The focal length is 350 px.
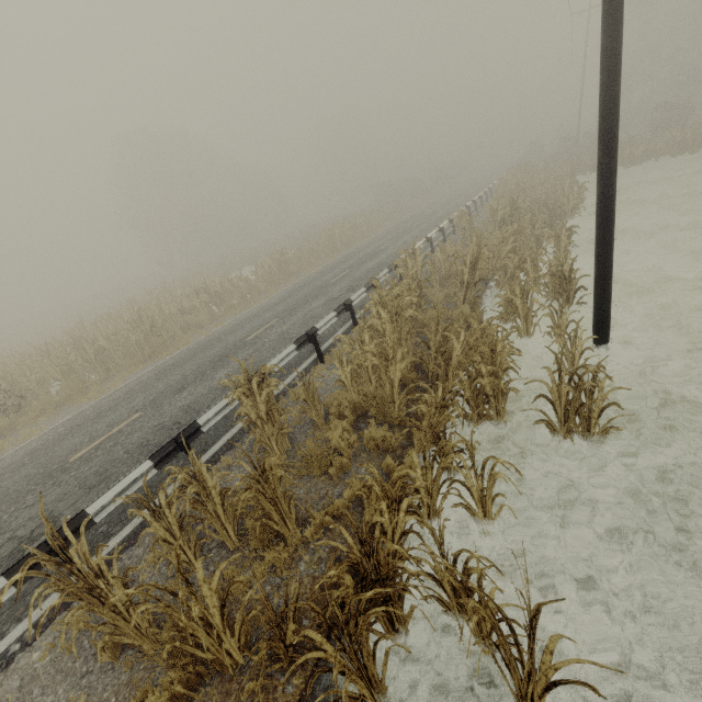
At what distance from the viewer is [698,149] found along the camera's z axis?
21641 mm

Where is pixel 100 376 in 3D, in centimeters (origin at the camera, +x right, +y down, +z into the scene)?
(-967, 99, 1355)

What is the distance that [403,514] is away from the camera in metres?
3.76

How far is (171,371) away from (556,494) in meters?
11.2

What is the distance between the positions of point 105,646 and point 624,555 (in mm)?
5826

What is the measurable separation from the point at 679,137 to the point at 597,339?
25.5 metres

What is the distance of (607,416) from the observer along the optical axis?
5785 mm

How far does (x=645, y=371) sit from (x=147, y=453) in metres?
9.90

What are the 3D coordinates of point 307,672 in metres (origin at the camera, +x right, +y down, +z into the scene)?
(-0.43, 3.18, 3.46)

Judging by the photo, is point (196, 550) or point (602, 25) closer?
point (196, 550)

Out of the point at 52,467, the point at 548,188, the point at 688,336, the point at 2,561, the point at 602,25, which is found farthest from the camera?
the point at 548,188

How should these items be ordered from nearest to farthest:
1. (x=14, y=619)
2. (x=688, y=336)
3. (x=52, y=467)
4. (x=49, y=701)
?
1. (x=49, y=701)
2. (x=14, y=619)
3. (x=688, y=336)
4. (x=52, y=467)

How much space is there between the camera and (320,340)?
34.2ft

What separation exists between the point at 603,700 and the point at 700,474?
122 inches

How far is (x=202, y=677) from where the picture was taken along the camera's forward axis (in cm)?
349

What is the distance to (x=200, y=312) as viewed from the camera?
61.7ft

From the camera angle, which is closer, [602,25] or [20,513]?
[602,25]

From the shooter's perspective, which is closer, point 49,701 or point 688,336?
point 49,701

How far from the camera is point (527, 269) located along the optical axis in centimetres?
1053

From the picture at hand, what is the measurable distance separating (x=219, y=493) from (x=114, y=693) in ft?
6.78

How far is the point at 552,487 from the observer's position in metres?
4.89

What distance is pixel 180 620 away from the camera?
3031mm
